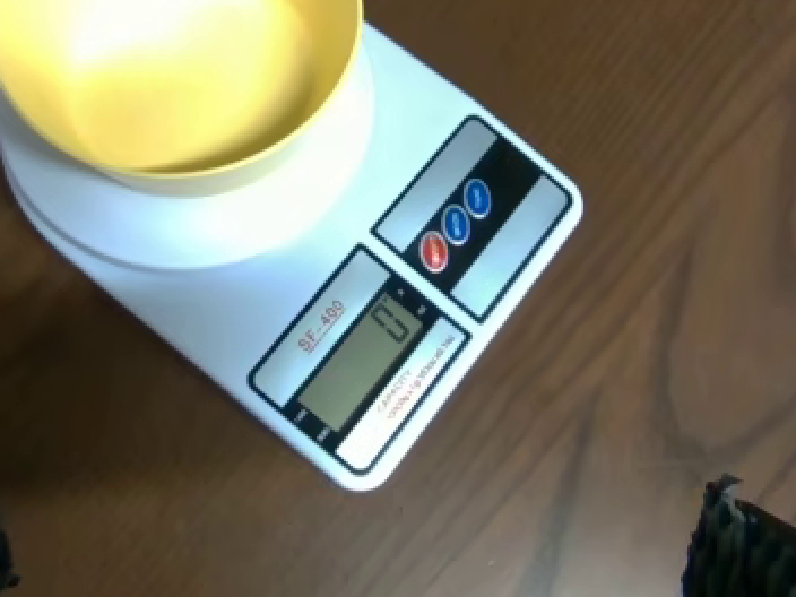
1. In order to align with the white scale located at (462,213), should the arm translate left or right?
Right, I think.
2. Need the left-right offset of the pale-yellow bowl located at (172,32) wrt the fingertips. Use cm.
It's 6.9 cm left.
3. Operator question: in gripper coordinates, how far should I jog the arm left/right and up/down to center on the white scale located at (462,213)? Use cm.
It's 4.3 cm right and 3.2 cm down in the gripper's frame.
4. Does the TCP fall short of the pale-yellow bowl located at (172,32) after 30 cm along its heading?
No
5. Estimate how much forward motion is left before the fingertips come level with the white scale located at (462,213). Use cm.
Close to 20.2 cm.
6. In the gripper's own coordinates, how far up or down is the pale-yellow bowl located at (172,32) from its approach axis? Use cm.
Move 3.4 cm up.
